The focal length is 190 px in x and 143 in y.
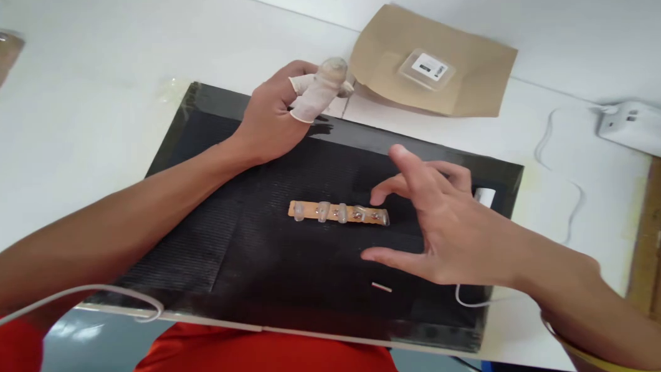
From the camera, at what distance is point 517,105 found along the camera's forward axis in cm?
28.6

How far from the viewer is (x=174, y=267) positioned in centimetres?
19.4

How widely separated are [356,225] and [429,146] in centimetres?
17.0

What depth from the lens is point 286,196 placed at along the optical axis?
0.222 metres

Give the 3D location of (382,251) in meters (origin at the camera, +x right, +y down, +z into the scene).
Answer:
(0.044, 0.074, 0.167)

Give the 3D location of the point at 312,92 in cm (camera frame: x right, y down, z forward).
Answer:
(-1.3, -8.6, 13.6)

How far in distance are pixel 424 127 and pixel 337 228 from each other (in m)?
0.205

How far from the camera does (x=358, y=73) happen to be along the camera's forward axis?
0.826ft

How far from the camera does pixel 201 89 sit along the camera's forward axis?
0.705 ft

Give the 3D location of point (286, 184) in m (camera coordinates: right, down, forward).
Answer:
(-0.052, -0.002, 0.225)

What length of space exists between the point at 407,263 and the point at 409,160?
0.358 feet

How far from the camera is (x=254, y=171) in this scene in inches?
8.62

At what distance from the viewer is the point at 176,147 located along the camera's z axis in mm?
209

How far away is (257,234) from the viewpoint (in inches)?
8.32

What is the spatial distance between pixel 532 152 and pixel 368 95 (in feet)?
0.843

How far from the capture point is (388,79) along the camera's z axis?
10.18 inches

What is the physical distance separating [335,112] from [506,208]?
0.949 ft

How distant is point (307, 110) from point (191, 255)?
22.1cm
